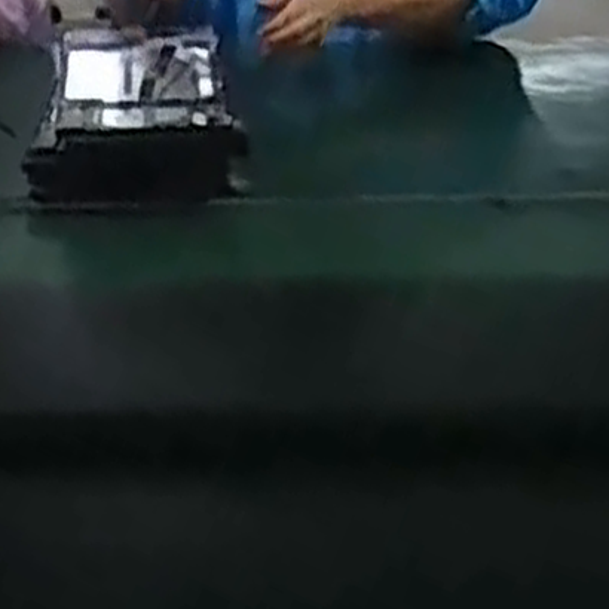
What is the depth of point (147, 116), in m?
1.07
